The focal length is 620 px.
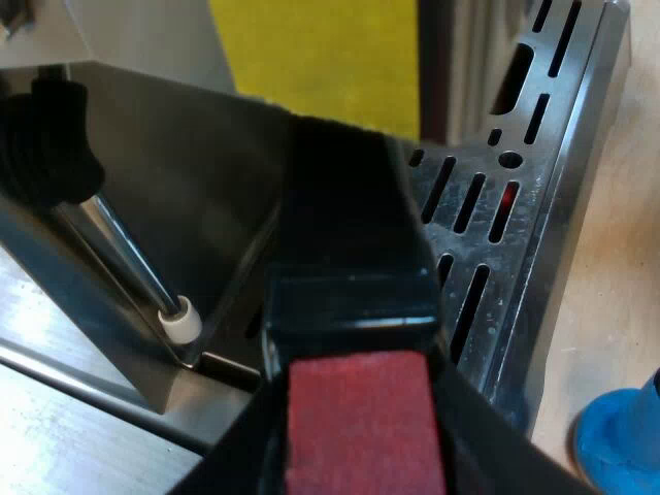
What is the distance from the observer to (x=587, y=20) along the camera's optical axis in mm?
349

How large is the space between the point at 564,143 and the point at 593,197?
6.8 cm

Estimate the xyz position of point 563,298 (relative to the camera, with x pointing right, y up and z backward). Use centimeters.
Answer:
(11.4, -1.8, -31.8)

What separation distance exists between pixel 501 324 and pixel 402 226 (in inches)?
6.33

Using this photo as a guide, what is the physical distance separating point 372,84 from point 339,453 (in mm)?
45

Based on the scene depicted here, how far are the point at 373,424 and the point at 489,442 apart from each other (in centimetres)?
1.6

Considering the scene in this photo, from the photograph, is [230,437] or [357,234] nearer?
[230,437]

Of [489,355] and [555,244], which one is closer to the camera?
[489,355]

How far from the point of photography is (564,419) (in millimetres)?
283

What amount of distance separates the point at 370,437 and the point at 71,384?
21.4cm

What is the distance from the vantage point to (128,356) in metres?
0.220

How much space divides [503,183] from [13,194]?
8.32 inches

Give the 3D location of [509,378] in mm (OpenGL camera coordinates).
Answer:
(65, -44, -238)

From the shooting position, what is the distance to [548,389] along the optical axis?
0.957 ft

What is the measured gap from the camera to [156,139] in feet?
0.658

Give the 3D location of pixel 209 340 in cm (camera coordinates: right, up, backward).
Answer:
(-5.2, -3.2, -25.5)

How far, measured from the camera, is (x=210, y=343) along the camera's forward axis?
0.254 meters

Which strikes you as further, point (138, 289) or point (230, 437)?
point (138, 289)

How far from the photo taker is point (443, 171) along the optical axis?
0.302 metres

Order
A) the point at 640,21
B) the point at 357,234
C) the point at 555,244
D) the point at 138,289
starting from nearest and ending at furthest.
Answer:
the point at 357,234, the point at 138,289, the point at 555,244, the point at 640,21

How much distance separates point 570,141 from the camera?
300 millimetres

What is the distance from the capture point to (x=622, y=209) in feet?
1.137

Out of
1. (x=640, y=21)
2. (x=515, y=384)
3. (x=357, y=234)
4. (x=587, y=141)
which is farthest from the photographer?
(x=640, y=21)
